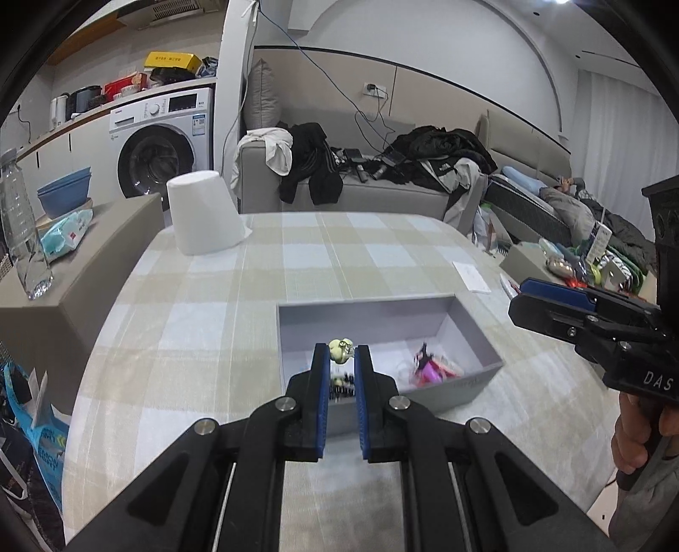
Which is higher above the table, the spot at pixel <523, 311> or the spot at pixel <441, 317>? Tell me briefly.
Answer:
It's the spot at pixel <523, 311>.
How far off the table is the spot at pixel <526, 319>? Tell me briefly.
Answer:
It's 14.1 cm up.
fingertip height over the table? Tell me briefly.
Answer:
The drop is 10.1 cm.
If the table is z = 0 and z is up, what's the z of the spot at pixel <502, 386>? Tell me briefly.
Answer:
Its height is 0.0 cm.
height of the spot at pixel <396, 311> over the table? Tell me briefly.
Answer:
It's 4.6 cm up.
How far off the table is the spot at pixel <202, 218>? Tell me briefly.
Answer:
Its height is 5.8 cm.
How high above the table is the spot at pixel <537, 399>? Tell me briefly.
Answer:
Its height is 0.0 cm.
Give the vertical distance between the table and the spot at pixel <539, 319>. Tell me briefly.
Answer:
It's 14.5 cm up.
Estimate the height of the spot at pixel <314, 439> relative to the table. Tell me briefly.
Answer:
Its height is 13.1 cm.
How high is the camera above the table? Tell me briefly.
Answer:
The camera is at 20.7 cm.
